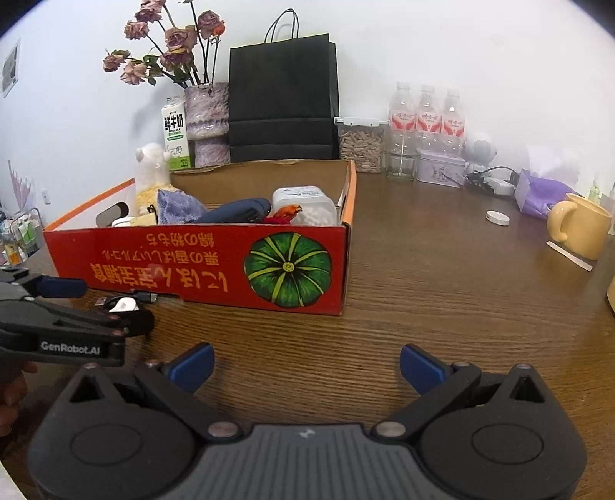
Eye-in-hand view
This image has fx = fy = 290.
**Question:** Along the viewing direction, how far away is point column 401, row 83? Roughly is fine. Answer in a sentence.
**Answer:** The distance between the lens and point column 401, row 83 is 53 cm.

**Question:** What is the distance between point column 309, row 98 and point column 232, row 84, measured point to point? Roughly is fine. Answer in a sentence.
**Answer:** The straight-line distance between point column 309, row 98 and point column 232, row 84 is 20 cm.

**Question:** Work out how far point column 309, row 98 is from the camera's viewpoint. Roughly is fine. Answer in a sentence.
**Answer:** From where the picture was taken, point column 309, row 98 is about 53 cm away.

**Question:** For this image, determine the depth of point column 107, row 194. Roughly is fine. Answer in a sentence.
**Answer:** The camera sees point column 107, row 194 at a depth of 31 cm.

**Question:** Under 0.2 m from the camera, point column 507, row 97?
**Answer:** No

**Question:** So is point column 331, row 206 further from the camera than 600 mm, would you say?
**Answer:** No

